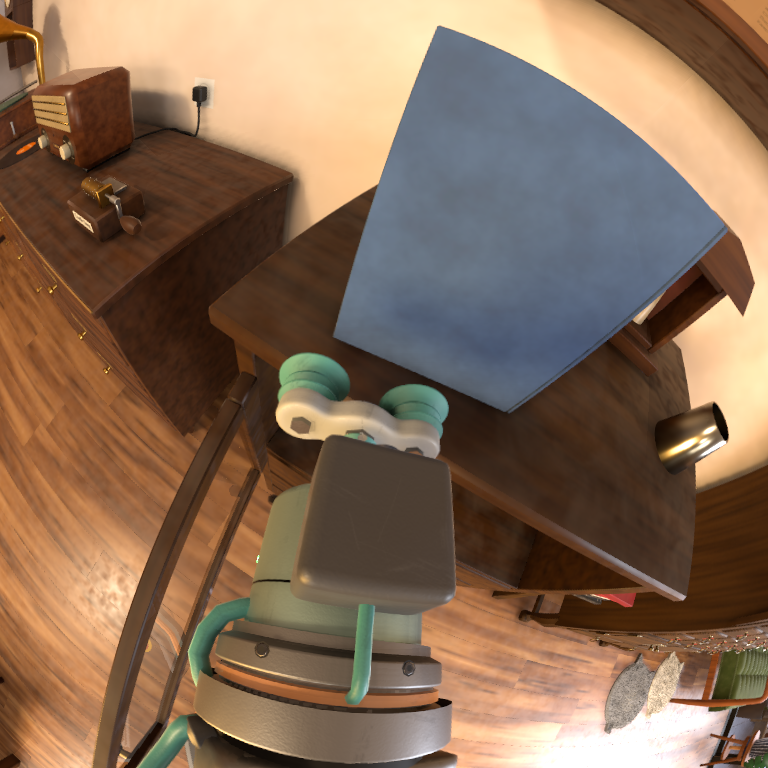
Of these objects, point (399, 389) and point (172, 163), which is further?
point (172, 163)

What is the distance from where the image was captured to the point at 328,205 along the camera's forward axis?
2.093 feet

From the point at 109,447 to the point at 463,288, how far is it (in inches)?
48.30

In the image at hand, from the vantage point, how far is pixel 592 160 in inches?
3.47

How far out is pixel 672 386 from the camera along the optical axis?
350mm

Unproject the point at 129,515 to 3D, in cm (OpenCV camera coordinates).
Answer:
(-80.5, 41.6, 79.7)

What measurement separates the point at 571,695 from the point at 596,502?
1505 millimetres

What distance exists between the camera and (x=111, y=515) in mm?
773

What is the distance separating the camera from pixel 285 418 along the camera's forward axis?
13.1cm

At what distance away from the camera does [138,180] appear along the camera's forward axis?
1.541ft

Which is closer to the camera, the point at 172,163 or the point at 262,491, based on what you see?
the point at 172,163

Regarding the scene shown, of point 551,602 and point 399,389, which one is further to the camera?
point 551,602

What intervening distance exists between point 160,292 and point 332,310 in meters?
0.421

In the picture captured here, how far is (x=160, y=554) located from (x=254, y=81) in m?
0.784

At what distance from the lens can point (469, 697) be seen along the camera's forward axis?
791mm

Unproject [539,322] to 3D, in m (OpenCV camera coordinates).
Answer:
(0.081, -0.032, 0.162)

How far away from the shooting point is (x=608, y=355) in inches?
12.59

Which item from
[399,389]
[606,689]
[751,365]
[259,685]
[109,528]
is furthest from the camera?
[606,689]

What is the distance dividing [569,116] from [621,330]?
1.054 feet

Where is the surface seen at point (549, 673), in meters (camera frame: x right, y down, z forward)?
(0.661, 1.156, 0.877)

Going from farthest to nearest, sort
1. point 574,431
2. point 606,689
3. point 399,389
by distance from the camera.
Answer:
1. point 606,689
2. point 574,431
3. point 399,389

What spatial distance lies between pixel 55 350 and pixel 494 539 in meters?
1.640

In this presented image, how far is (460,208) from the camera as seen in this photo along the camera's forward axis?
126 mm
